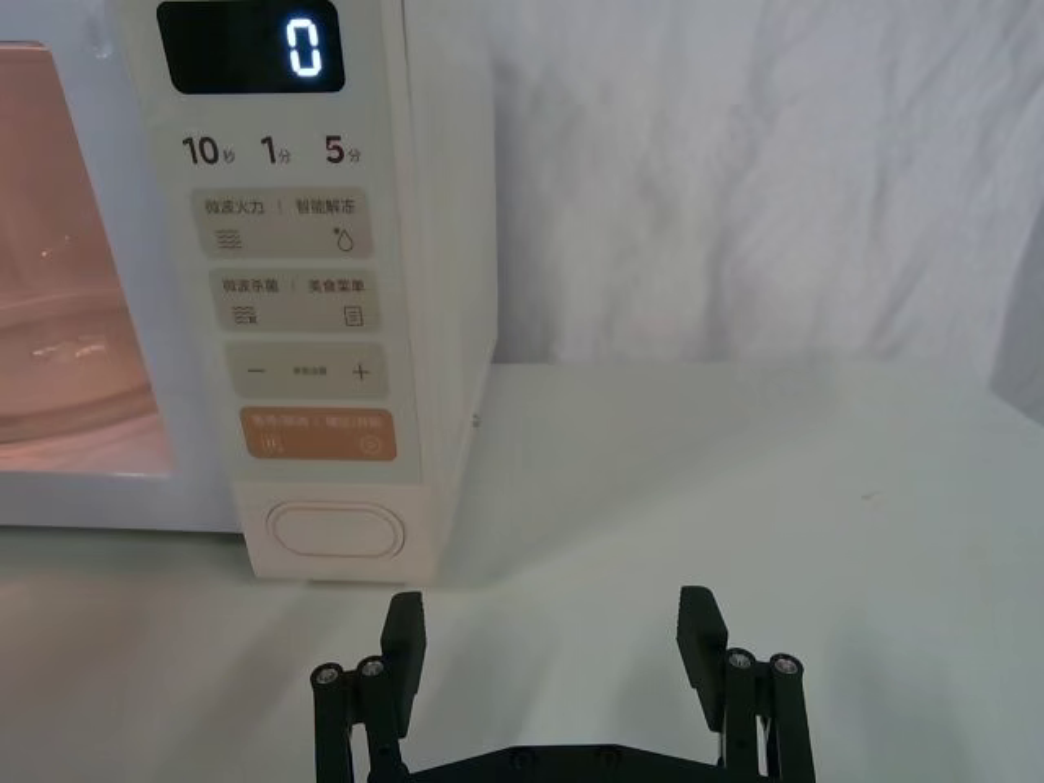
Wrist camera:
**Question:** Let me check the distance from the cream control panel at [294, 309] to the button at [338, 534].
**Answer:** About 0.098 m.

